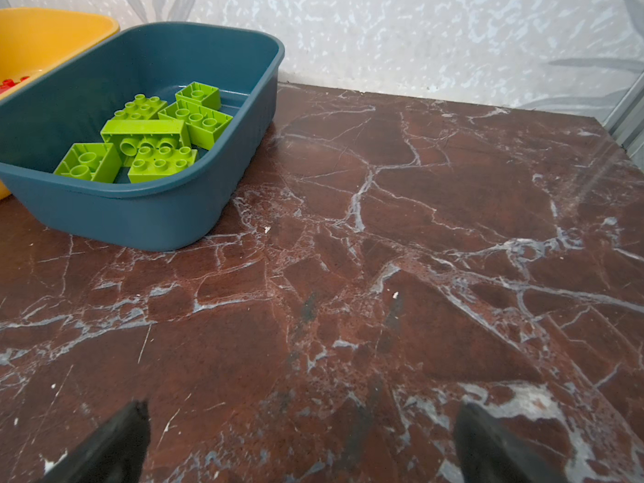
Guess how far the point at (317,381) is from the lens.
A: 32 cm
B: 17 cm
Answer: B
Can you tell how far the point at (53,91) is from the camera?
A: 48 cm
B: 22 cm
Answer: B
Is the point at (11,291) more distant from the camera than 38 cm?
A: Yes
B: No
Answer: B
From the camera, how far is the point at (415,165)?
A: 20 cm
B: 30 cm
Answer: B
What's the range from the camera to the point at (563,461)?
A: 28 cm
B: 47 cm
C: 16 cm
Answer: C
Checking: how far is the point at (68,232) from my camera right now?
A: 10 cm
B: 5 cm
C: 3 cm
D: 20 cm
Answer: D
